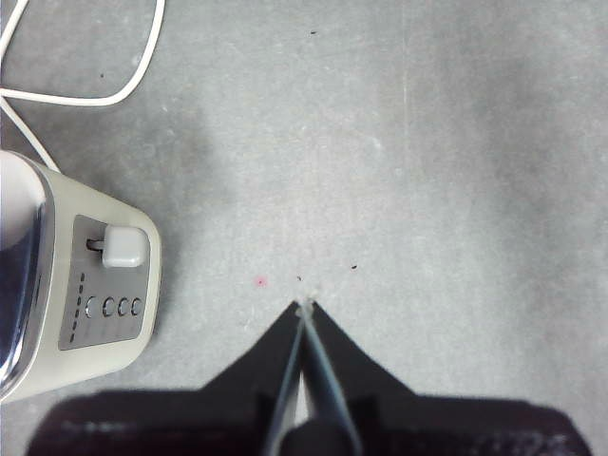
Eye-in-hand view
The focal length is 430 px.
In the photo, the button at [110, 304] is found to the left of the gripper.
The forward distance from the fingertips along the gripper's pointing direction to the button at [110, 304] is 14 centimeters.
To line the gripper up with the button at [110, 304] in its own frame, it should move 14 centimeters to the left and 9 centimeters down.
